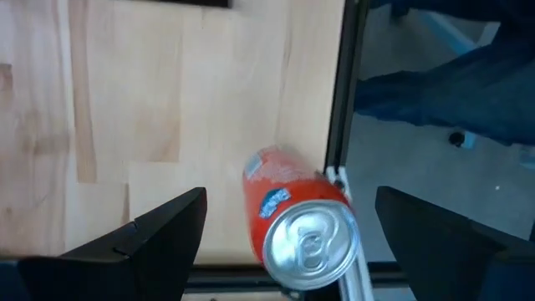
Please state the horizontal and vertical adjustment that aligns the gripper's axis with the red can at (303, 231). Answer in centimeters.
right by 0.9cm and down by 3.6cm
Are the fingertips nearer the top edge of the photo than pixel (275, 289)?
yes
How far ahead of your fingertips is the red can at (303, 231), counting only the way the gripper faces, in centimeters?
2.8cm
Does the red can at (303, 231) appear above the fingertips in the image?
no
